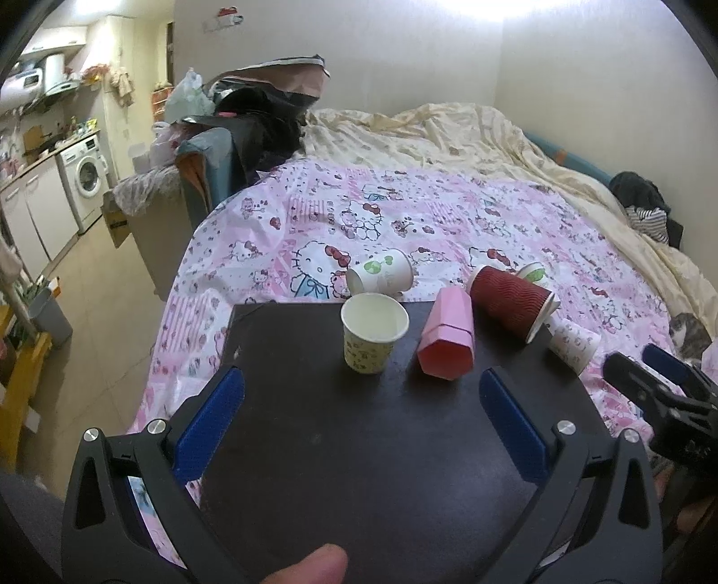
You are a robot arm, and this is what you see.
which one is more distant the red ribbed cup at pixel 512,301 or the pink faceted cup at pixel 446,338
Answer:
the red ribbed cup
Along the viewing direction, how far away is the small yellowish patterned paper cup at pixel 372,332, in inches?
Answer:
approximately 10.8 in
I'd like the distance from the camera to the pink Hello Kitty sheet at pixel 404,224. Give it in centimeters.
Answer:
approximately 59.0 cm
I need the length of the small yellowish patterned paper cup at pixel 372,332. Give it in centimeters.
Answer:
approximately 9.1 cm
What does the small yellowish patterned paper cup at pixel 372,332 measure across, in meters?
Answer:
approximately 0.062 m
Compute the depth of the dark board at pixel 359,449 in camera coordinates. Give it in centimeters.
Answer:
approximately 24.0 cm
